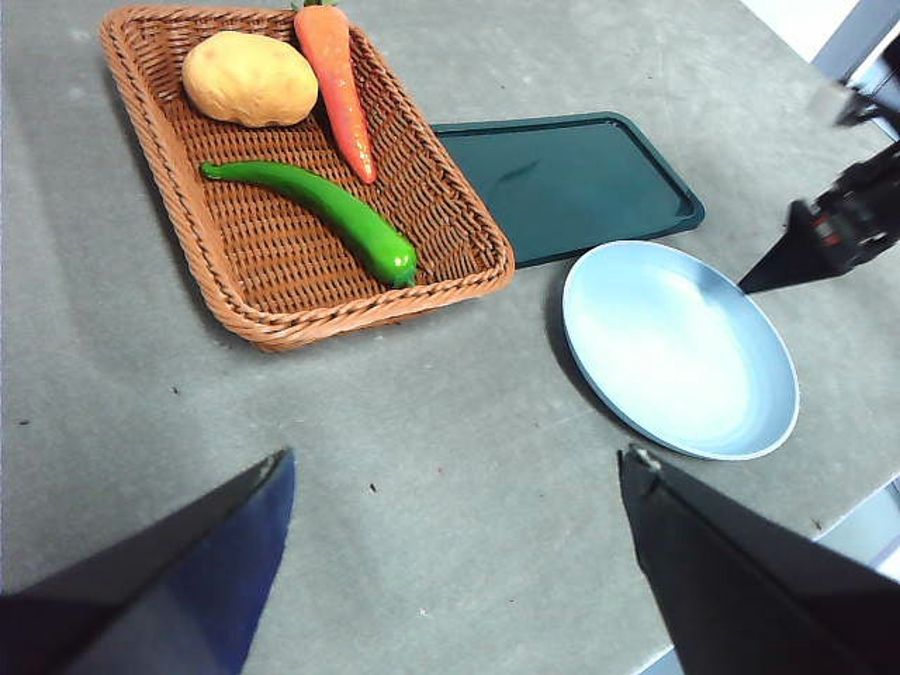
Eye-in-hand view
In the picture, would the blue plate at <677, 350> be moved right or left to get to the brown wicker basket at <279, 280>? Left.
Which is it in the photo: is the green pepper to the left or to the right of the blue plate at <677, 350>? Left.
Is advancing the gripper 0.71 m enough to take its fingertips past the blue plate at <677, 350>? Yes.
